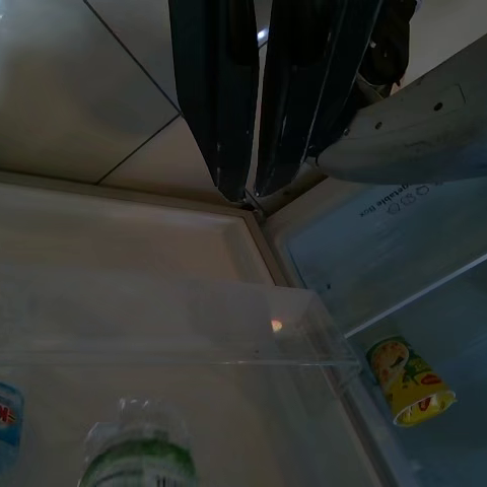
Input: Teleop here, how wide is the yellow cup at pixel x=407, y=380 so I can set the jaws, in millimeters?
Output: 68 millimeters
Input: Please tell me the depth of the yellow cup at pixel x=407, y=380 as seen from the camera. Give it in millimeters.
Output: 509 millimeters
